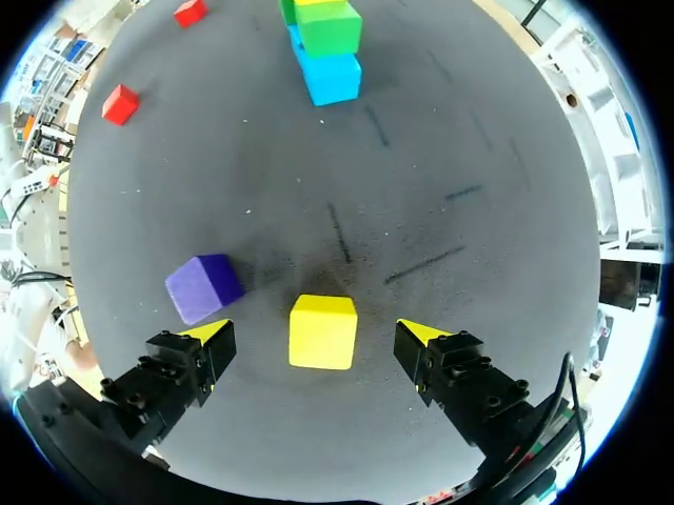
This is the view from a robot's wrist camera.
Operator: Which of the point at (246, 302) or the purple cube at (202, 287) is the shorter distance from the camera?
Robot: the purple cube at (202, 287)
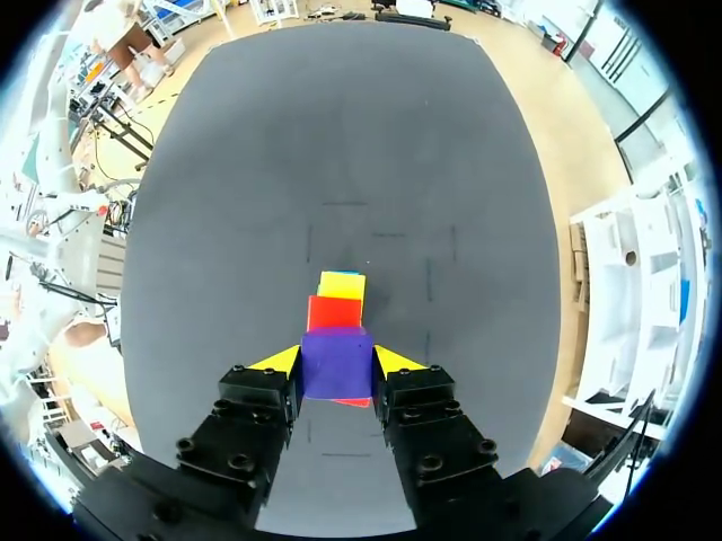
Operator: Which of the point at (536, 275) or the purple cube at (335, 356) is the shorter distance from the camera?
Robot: the purple cube at (335, 356)
